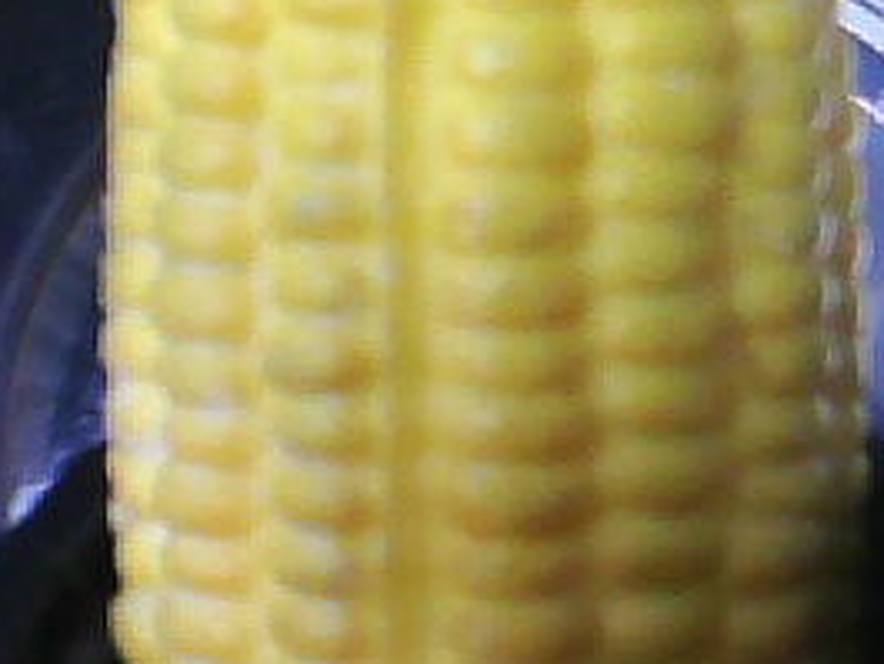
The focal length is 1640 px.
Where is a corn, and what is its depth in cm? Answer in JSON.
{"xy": [478, 178], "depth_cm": 8.3}
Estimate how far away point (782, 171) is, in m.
0.09
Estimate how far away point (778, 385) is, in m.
0.09
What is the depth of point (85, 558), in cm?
9.2
